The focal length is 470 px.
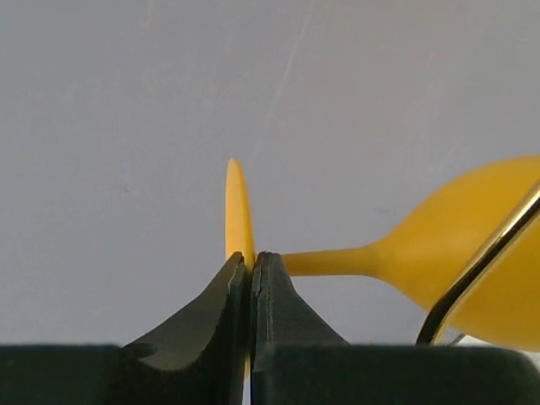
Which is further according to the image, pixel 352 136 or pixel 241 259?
pixel 352 136

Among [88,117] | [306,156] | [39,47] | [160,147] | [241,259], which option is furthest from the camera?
[306,156]

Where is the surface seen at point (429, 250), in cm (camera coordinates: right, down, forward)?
(5.2, 1.6, 15.1)

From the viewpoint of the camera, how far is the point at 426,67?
272 mm

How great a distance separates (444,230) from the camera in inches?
5.98

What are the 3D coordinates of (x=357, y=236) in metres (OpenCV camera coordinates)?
(0.069, 0.027, 0.372)

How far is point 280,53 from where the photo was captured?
0.827ft

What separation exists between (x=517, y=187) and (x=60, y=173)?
0.24 m

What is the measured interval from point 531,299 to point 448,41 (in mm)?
169

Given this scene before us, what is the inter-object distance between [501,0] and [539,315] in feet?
0.59

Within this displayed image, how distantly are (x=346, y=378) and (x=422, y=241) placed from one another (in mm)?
129

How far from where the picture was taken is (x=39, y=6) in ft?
0.71

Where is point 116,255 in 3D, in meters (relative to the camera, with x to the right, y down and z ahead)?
(-0.111, 0.038, 0.337)

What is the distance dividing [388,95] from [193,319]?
22.8 cm

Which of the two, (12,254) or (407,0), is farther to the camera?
(12,254)

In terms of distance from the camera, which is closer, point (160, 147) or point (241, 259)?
point (241, 259)

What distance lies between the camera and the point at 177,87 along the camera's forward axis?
0.841 ft

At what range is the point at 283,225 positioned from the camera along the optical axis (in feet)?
1.14

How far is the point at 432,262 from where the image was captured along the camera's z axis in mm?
149

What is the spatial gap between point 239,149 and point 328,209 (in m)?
0.09

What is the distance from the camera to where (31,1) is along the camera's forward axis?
21.3cm

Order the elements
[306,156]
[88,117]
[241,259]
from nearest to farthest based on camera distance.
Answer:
[241,259], [88,117], [306,156]

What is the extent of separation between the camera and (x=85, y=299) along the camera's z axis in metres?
0.36
